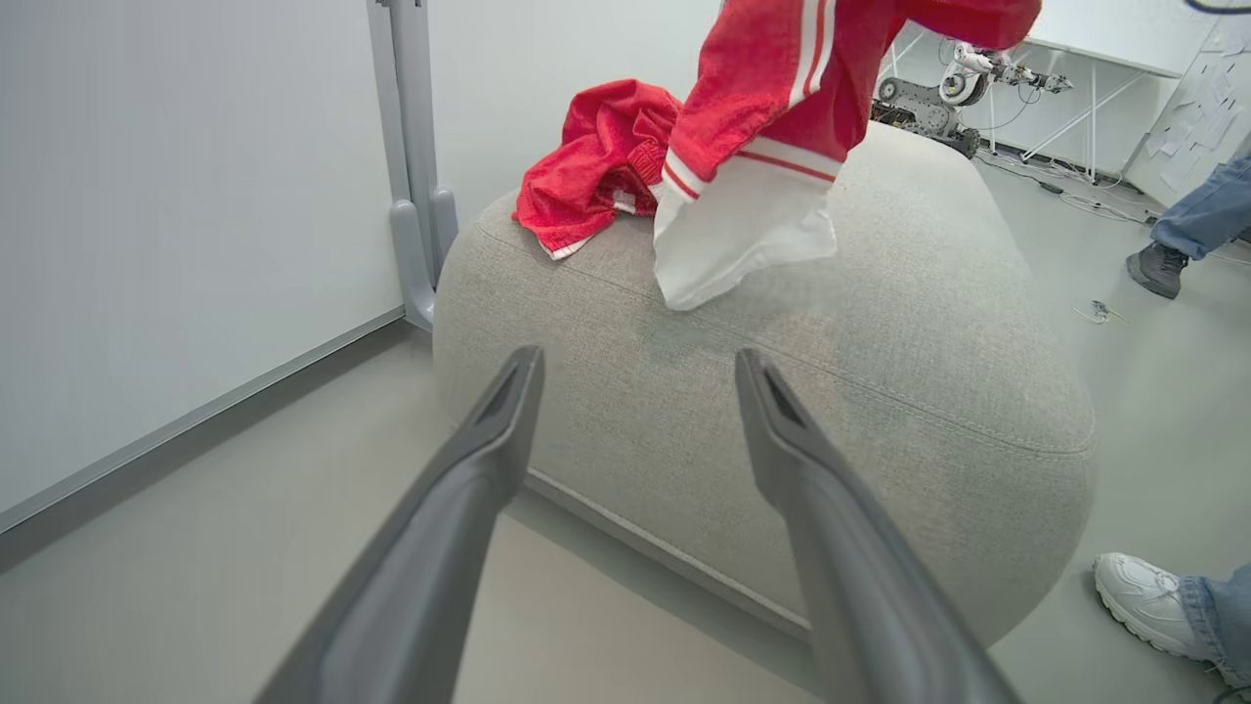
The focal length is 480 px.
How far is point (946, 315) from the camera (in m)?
0.346
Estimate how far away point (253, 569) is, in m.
0.448
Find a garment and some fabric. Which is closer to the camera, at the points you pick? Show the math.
Garment: pixel (779, 81), depth ≈ 22.8 cm
Fabric: pixel (592, 179), depth ≈ 37.1 cm
Comparison: 22.8 < 37.1
Closer: garment
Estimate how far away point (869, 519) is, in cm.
6.7
